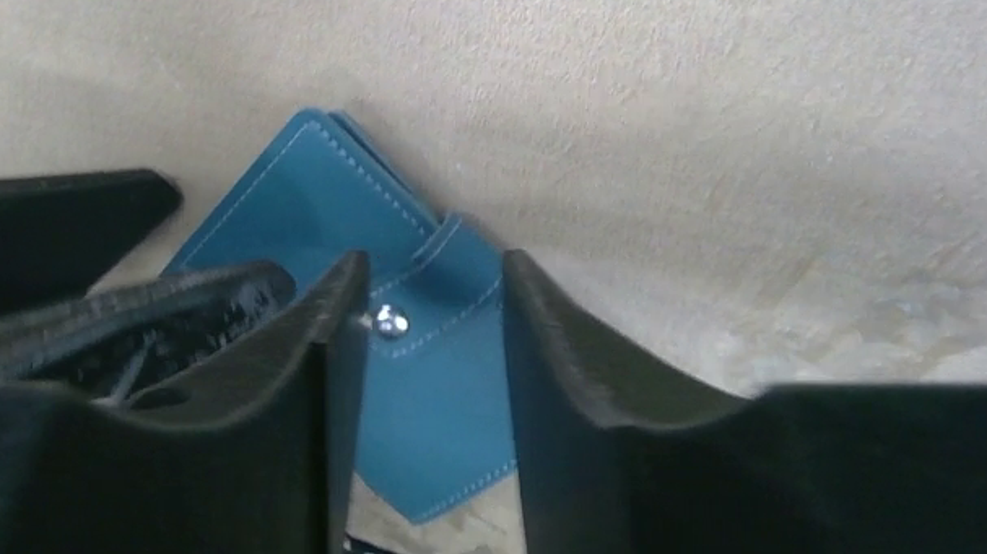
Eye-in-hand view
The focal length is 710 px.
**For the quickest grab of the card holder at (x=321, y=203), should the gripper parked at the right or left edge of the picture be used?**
left

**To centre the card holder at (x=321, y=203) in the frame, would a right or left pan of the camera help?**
left

